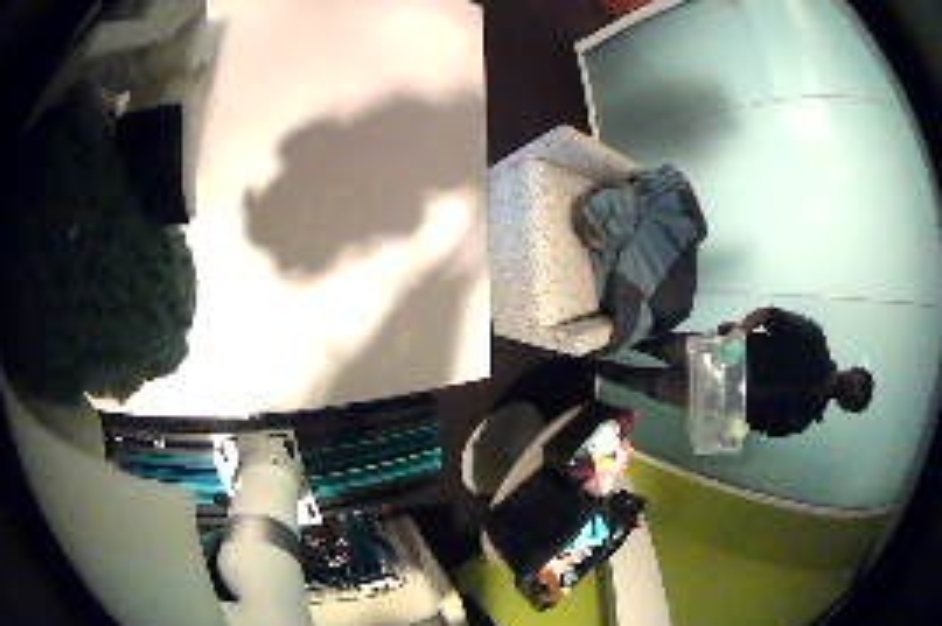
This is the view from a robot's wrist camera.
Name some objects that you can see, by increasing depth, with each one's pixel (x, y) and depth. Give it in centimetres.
1. white armchair: [541, 274]; 91.5 cm
2. blue gray jacket: [642, 236]; 100.1 cm

